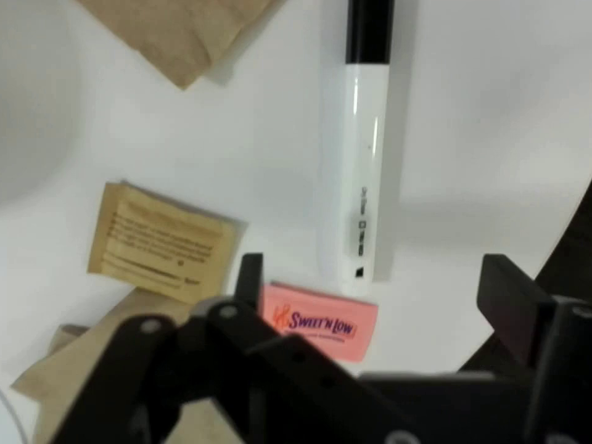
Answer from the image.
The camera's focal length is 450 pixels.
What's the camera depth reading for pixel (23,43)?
18.2 cm
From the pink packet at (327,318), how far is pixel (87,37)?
16.6 cm
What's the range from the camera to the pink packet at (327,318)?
22.9 cm
